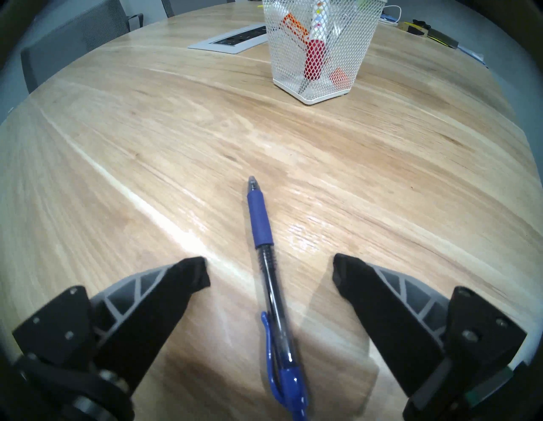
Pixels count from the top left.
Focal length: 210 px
[request] Is the spot at pixel [437, 235] set back farther from the camera than the pen holder at [318, 55]? True or false?
[reply] False.
[request] I want to know how far the spot at pixel [463, 254] is from the camera. (in centimeters) Tell me briefly.
[reply] Its depth is about 12 centimetres.
[request] Estimate depth: the spot at pixel [401, 54]. (in centimeters) Tell me briefly.
[reply] Approximately 35 centimetres.
[request] How far off is the spot at pixel [379, 263] from whoever took this picture, in centimeters? Tell me briefly.
[reply] Depth: 12 centimetres.
